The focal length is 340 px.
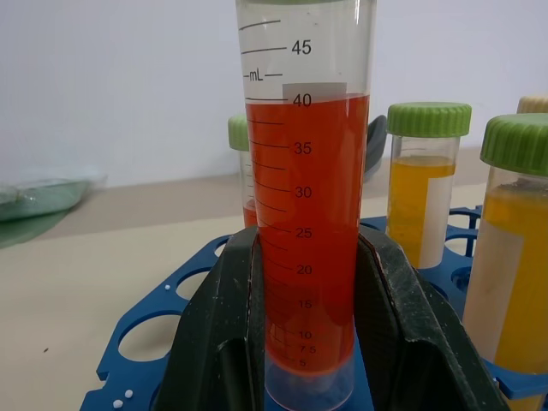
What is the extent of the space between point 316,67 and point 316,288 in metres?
0.05

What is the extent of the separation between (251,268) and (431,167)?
0.362 ft

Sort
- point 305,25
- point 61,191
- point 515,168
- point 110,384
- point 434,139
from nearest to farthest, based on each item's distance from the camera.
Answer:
1. point 305,25
2. point 515,168
3. point 110,384
4. point 434,139
5. point 61,191

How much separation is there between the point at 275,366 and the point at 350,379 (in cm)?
2.3

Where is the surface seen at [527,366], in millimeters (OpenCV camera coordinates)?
(78, 50, 104)

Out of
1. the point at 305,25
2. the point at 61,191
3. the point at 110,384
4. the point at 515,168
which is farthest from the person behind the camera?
the point at 61,191

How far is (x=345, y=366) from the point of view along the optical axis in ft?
0.31

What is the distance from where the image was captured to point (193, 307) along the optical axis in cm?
6.4

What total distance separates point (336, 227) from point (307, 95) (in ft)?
0.09

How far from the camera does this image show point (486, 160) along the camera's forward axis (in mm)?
95

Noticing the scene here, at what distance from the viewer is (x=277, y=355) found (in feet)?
0.31

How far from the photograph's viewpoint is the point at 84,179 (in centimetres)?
51.9

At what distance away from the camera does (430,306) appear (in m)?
0.06

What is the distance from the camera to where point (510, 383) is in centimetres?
10.1

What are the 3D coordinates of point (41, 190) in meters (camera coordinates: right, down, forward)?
(-0.283, -0.019, 0.408)

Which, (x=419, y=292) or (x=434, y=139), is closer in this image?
(x=419, y=292)

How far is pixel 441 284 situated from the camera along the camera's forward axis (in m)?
0.15

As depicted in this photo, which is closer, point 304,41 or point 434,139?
point 304,41

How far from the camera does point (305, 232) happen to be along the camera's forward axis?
0.07 metres

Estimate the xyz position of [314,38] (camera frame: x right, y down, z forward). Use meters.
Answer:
(0.007, -0.031, 0.062)

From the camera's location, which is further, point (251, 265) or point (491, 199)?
point (491, 199)

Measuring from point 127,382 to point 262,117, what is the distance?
3.82 inches

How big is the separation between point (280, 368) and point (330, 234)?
0.05 meters
